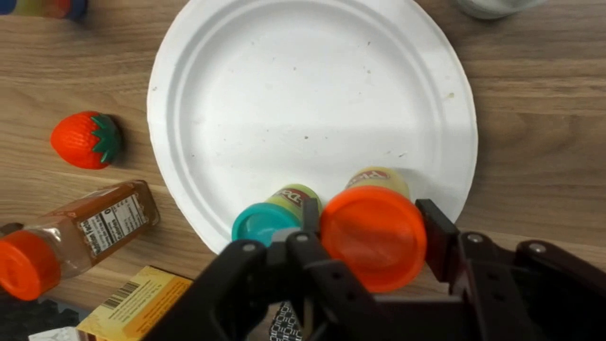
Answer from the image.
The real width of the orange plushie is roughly 4.7 cm.
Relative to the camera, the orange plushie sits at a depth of 25.6 cm.
